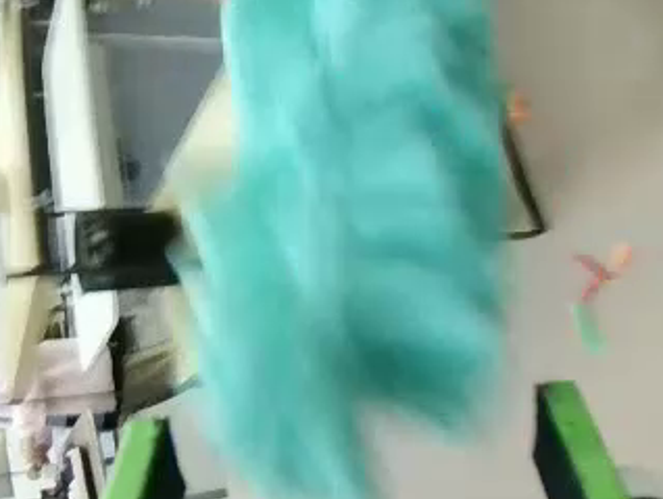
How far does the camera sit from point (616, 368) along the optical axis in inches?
18.26

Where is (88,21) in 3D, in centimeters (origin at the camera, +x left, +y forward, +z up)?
(72.2, 206.5, 66.5)

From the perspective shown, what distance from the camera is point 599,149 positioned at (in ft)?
1.511

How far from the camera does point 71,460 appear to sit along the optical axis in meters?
2.235

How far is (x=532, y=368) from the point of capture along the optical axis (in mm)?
535

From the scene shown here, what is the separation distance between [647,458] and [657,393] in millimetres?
45

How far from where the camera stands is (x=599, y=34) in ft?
1.469

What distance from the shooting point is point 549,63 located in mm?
491

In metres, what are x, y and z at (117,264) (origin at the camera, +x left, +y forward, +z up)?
(0.206, 0.704, -0.016)

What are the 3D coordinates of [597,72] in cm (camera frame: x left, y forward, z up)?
(-17.2, 45.3, 11.3)

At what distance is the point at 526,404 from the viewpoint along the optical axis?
0.545 meters

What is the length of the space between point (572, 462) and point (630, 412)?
379 millimetres

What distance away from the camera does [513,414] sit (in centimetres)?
55.8

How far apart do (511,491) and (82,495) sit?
1.848 meters

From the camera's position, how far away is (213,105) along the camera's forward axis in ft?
2.090

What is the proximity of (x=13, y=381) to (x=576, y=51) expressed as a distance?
0.513 m
